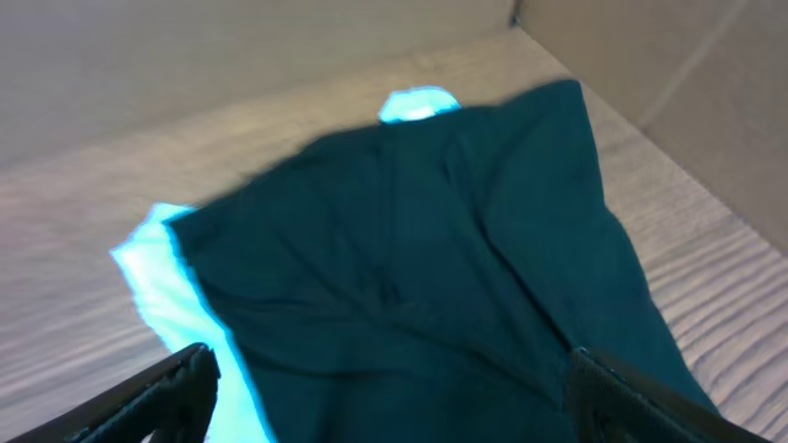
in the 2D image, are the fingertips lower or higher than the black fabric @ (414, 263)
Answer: Lower.
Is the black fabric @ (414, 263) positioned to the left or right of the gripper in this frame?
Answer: Right.
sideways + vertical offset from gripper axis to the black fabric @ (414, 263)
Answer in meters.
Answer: Right by 0.013m, then down by 0.048m.
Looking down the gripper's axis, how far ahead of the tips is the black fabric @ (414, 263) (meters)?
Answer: ~0.127m.
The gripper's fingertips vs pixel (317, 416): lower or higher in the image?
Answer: Higher.
